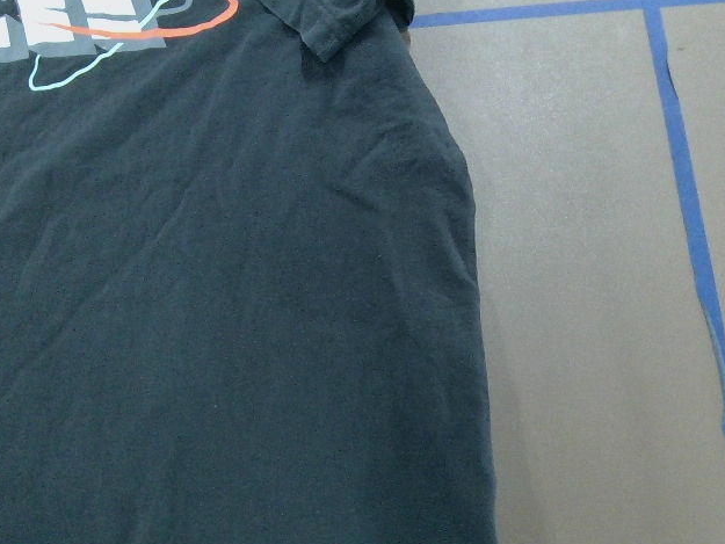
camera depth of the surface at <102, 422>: 11.3 inches.
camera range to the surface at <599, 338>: 10.7 inches.
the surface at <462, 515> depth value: 9.6 inches.
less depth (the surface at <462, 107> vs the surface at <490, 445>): The surface at <490, 445>.
